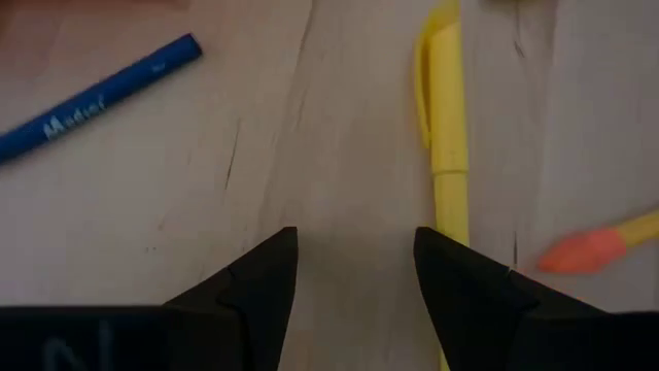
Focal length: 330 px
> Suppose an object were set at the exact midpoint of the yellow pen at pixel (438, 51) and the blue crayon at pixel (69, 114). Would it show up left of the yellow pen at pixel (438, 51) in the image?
Yes
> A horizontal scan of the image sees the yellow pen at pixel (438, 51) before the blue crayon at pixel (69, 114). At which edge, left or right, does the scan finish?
Left
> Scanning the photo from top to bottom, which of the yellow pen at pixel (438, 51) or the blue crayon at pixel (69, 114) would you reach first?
The yellow pen
